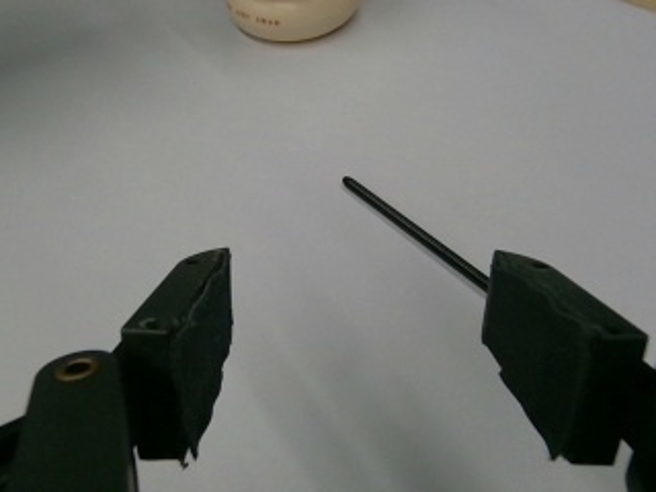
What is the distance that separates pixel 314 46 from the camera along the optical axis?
0.324 meters

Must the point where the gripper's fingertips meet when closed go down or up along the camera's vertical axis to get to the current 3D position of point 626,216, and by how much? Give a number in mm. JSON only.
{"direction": "up", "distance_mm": 21}

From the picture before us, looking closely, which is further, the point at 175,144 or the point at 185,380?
the point at 175,144

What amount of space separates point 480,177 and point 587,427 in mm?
187

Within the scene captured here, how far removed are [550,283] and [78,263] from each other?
221 mm

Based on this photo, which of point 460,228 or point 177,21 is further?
point 177,21

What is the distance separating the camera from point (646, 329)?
189 mm

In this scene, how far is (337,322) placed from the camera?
19.9cm

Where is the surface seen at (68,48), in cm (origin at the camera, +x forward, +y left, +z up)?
(34.3, 20.5, 15.6)

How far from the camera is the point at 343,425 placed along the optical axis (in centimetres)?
17.4

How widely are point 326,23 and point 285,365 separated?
0.247 m

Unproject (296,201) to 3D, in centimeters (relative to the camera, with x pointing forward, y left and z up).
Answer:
(24.0, 1.7, 2.4)

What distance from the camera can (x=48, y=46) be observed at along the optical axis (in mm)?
347

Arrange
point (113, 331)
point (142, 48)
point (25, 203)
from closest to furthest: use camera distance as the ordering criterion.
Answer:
point (113, 331), point (25, 203), point (142, 48)

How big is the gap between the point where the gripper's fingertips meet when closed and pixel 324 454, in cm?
9.2

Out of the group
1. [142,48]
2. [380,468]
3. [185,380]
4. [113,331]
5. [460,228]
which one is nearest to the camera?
[185,380]

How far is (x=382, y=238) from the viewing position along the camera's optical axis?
0.733ft

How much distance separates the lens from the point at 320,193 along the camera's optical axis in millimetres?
243

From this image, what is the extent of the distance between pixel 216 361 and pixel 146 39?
1.113ft

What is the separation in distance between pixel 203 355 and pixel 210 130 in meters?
0.226

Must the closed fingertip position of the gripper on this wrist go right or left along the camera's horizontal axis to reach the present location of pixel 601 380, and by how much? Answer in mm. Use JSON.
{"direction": "right", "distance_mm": 37}

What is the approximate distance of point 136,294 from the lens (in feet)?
0.699

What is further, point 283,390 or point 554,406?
point 283,390

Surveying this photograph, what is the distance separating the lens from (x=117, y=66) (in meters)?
0.325

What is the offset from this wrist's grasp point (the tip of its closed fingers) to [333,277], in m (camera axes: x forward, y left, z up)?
(0.100, 0.003, -0.009)

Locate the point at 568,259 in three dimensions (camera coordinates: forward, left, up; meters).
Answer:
(0.211, -0.112, -0.006)

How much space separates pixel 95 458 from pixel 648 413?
0.076 m
